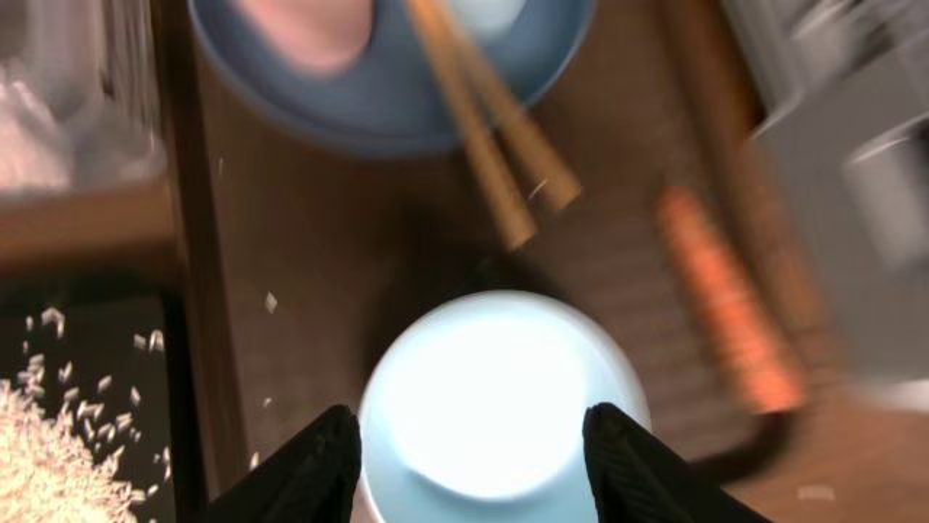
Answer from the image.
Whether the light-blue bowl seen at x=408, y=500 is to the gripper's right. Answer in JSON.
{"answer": false}
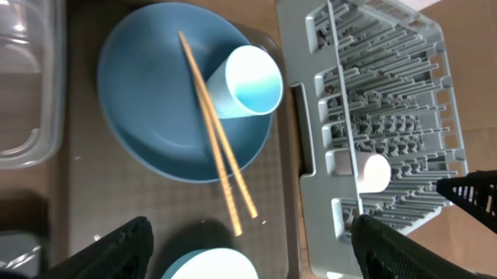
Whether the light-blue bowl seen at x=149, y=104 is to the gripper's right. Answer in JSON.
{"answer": false}
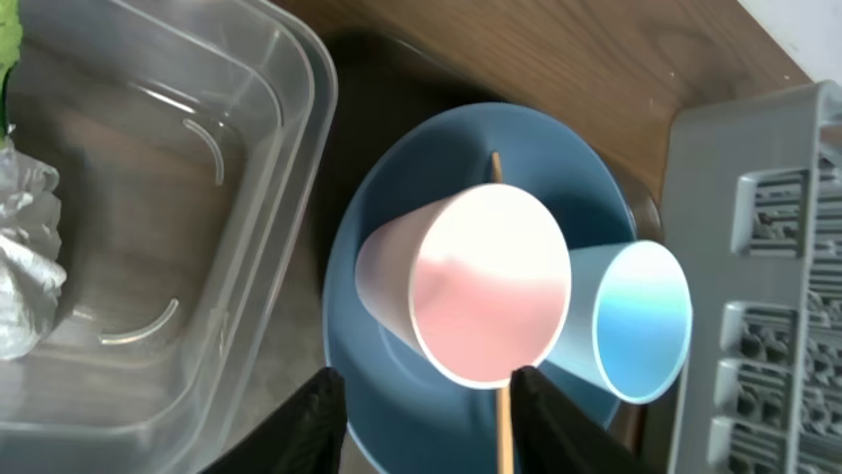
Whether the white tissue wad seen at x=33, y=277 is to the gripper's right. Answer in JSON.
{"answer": false}
